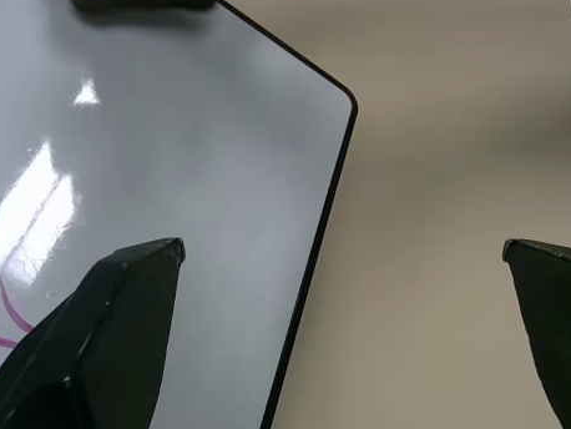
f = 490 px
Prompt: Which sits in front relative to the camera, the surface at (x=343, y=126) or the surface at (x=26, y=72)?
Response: The surface at (x=26, y=72)

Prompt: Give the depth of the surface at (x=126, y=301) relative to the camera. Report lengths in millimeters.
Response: About 74 mm

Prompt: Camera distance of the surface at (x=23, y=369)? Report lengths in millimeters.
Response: About 62 mm

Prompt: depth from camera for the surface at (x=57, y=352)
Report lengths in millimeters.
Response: About 63 mm

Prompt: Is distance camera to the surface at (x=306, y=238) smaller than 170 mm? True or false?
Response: False

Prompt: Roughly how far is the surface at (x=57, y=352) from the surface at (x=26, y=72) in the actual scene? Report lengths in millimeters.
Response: About 179 mm

